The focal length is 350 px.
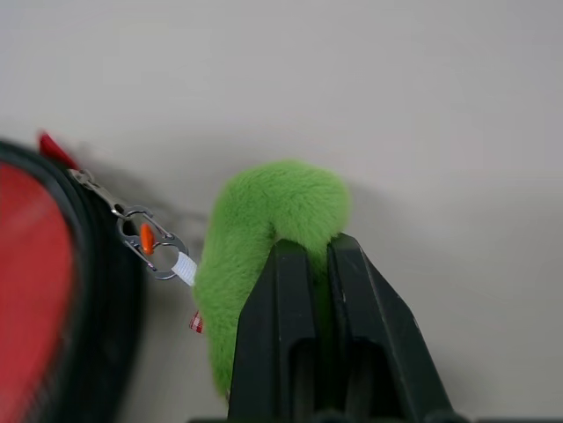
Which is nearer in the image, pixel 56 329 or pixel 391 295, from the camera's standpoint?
pixel 391 295

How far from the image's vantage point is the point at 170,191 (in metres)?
0.134

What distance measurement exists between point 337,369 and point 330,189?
0.045 meters

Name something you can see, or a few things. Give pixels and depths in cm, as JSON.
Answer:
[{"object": "small metal clip", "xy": [179, 242], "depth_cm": 12.0}]

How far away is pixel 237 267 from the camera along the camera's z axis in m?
0.093

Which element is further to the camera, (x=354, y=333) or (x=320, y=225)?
(x=320, y=225)

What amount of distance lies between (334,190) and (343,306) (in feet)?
0.119

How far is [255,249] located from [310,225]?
17mm

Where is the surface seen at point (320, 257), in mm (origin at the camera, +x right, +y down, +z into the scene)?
(10, 11, 81)

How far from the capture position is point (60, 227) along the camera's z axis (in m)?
0.117

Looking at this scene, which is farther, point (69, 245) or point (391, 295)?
point (69, 245)

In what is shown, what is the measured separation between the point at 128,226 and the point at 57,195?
0.026 metres

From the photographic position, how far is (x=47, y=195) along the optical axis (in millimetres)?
122

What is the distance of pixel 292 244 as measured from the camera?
0.082 metres

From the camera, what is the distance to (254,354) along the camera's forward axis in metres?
0.061

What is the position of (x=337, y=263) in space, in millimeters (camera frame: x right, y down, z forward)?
(13, 11, 75)

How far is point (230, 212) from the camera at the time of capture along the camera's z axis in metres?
0.099

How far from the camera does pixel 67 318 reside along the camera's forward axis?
104 millimetres
